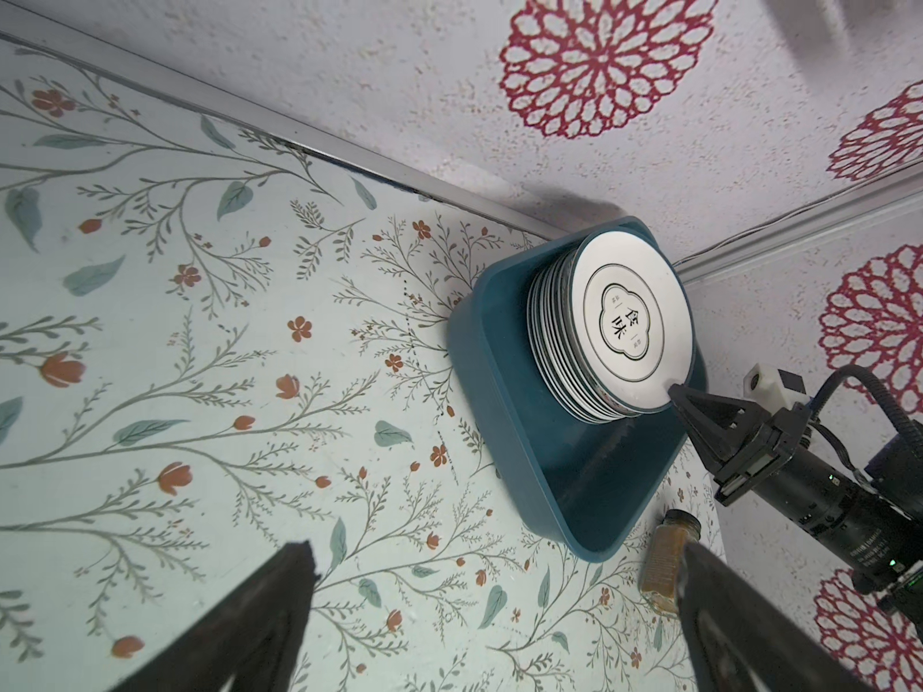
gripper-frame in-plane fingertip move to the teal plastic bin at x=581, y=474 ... right by 9.9 centimeters, then down by 21.7 centimeters
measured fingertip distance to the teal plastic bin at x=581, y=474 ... 34.6 centimeters
